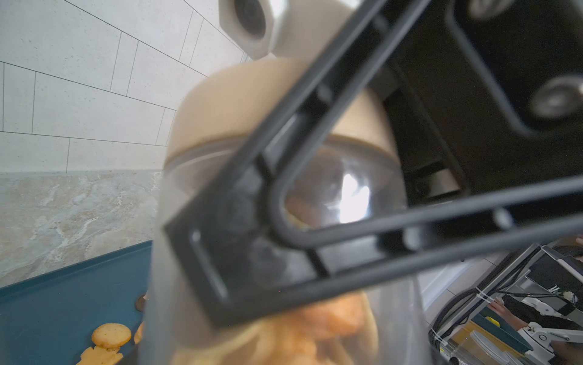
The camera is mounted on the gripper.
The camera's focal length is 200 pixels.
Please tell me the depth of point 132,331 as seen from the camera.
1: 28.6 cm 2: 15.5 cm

1

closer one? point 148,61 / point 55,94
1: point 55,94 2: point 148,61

1

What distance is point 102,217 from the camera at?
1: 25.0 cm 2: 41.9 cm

2

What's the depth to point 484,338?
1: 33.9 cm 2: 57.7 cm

2

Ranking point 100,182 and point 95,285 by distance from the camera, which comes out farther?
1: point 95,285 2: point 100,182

2

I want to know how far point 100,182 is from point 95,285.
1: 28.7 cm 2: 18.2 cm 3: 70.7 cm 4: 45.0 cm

1

